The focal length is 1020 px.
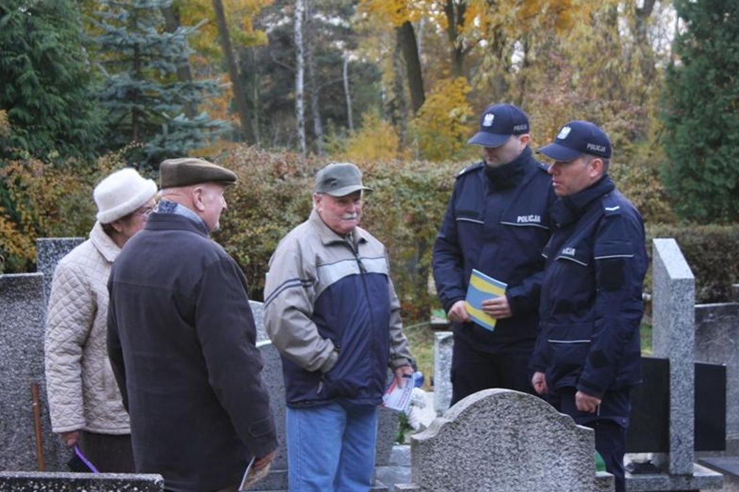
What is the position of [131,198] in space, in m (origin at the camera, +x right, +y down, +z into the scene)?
(-1.03, -0.21, 4.41)

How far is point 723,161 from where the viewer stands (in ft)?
47.5

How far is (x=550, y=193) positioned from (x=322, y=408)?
5.34ft

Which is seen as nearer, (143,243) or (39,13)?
(143,243)

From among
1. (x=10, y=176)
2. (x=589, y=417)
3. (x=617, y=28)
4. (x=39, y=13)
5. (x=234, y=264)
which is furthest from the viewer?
(x=617, y=28)

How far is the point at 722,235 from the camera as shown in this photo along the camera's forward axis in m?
13.2

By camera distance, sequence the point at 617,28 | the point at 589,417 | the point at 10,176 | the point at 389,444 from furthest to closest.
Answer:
1. the point at 617,28
2. the point at 10,176
3. the point at 389,444
4. the point at 589,417

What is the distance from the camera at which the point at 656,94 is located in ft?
64.3

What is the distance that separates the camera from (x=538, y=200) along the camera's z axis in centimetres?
520

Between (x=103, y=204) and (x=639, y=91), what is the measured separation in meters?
16.7

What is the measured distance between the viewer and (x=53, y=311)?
4440 millimetres

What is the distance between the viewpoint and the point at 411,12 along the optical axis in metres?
22.2

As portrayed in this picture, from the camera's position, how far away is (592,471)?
154 inches

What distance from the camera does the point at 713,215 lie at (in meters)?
14.8

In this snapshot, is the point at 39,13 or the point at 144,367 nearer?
the point at 144,367

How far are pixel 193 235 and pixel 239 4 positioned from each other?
24.6m

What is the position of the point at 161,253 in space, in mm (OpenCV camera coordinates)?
(-742, 28, 3620)

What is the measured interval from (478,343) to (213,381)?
6.63 ft

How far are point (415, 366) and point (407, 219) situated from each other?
787cm

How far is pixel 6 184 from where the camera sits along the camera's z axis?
11.5 meters

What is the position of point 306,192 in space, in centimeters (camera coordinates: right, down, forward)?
(-78, -66, 1255)

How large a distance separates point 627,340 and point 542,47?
679 inches
